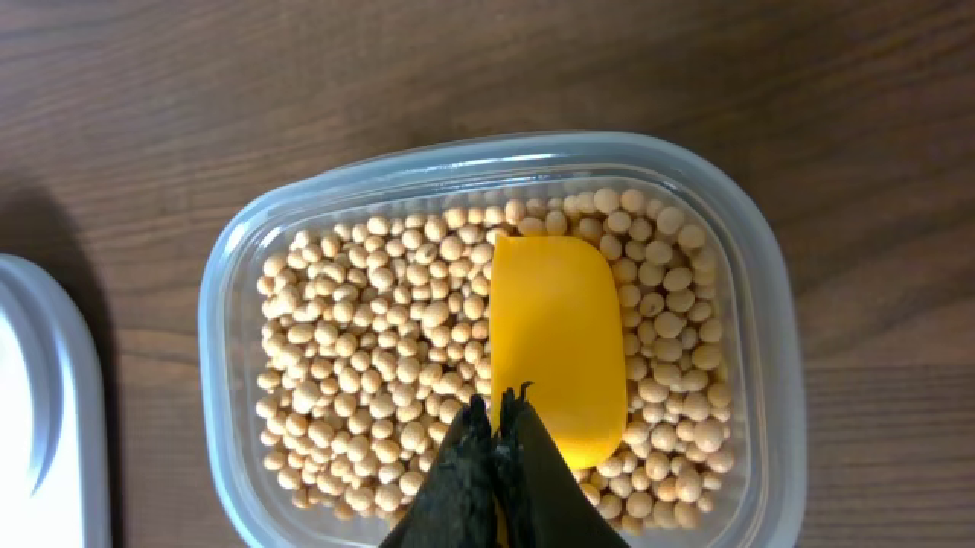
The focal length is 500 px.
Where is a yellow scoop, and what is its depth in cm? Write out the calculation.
Pixel: (556, 332)
Opposite edges: (491, 354), (622, 351)
Size in the image = √((622 - 491)² + (354 - 351)²) = 131 px
True size ≈ 3.1 cm
Distance from the camera = focal length × true size / size in the image = 500 × 3.1 / 131 = 11.8 cm
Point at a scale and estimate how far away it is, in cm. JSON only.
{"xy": [55, 512], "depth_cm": 24.8}
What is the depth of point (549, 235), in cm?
12.7
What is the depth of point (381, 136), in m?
0.209
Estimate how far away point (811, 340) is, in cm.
15.8
